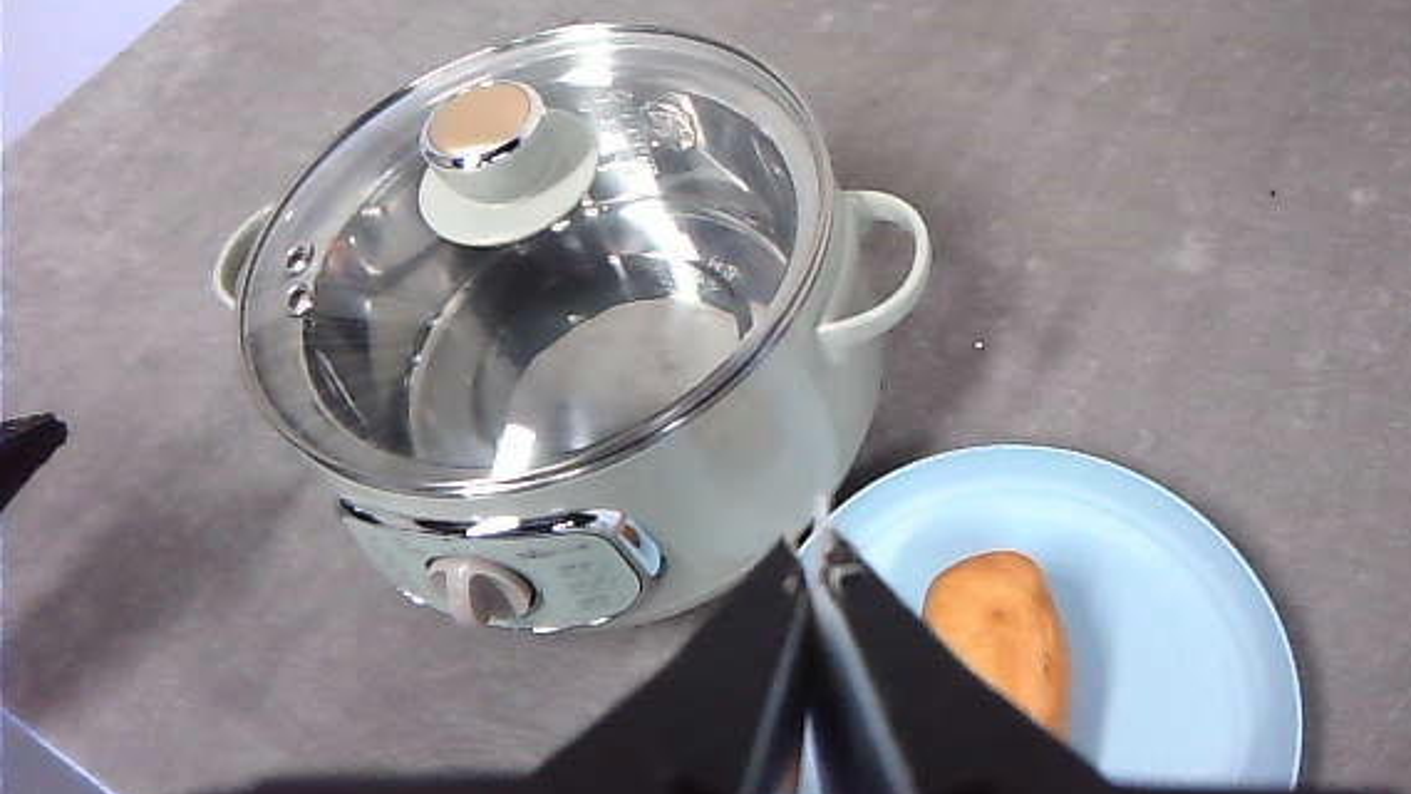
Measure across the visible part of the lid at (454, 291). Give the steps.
Real size ≈ 23.9 cm
Edge pixels: (249, 376), (820, 141)
Size in pixels = sqrt((820 - 249)^2 + (376 - 141)^2) = 617 px
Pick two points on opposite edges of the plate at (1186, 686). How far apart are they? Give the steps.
Real size ≈ 17.5 cm
Edge pixels: (937, 458), (1298, 771)
Size in pixels = sqrt((1298 - 937)^2 + (771 - 458)^2) = 478 px
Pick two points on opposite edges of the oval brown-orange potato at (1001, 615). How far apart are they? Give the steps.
Real size ≈ 5.7 cm
Edge pixels: (952, 566), (1069, 684)
Size in pixels = sqrt((1069 - 952)^2 + (684 - 566)^2) = 166 px
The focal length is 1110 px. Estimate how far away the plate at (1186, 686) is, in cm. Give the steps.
Distance from the camera = focal length * real size / size in pixels = 1110 * 17.5 / 478 = 40.6 cm
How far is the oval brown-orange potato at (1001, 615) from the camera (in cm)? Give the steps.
Distance from the camera = focal length * real size / size in pixels = 1110 * 5.7 / 166 = 38.1 cm
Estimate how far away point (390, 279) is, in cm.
49.7
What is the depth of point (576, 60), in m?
0.503
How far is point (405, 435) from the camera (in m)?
0.479
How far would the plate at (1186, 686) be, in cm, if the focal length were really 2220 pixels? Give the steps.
Distance from the camera = focal length * real size / size in pixels = 2220 * 17.5 / 478 = 81.3 cm
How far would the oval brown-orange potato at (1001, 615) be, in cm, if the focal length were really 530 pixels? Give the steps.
Distance from the camera = focal length * real size / size in pixels = 530 * 5.7 / 166 = 18.2 cm
